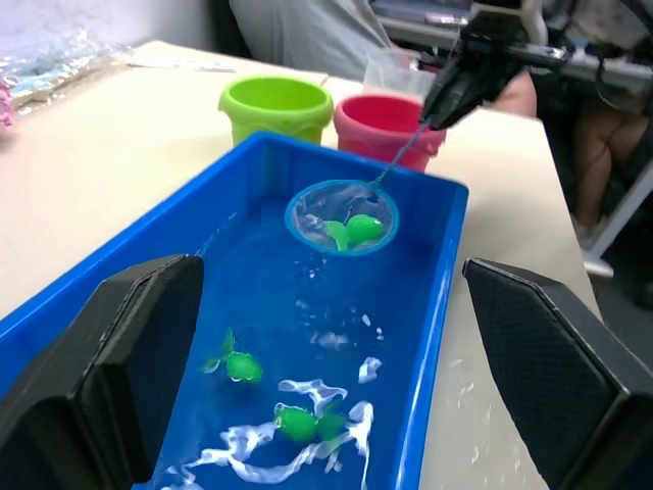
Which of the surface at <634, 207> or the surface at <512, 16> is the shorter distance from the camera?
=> the surface at <512, 16>
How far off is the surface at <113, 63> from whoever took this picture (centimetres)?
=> 64.2 cm
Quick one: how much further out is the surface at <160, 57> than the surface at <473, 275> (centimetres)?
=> 61.3 cm
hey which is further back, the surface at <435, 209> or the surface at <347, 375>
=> the surface at <435, 209>
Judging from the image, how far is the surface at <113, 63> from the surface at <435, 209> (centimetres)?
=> 59.7 cm
